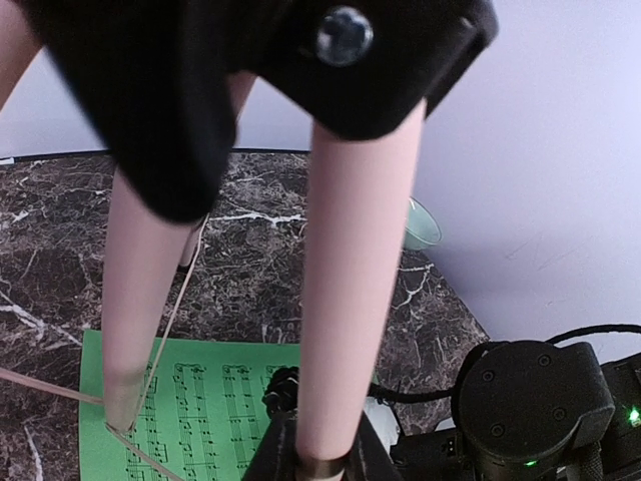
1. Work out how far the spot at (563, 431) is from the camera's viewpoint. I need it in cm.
It's about 9 centimetres away.
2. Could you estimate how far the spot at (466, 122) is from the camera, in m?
Somewhere near 0.59 metres.
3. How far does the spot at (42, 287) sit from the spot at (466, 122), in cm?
About 69 centimetres apart.
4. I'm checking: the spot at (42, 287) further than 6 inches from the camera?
yes
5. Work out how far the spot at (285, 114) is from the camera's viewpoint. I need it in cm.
Maybe 57 centimetres.
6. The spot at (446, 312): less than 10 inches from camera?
no
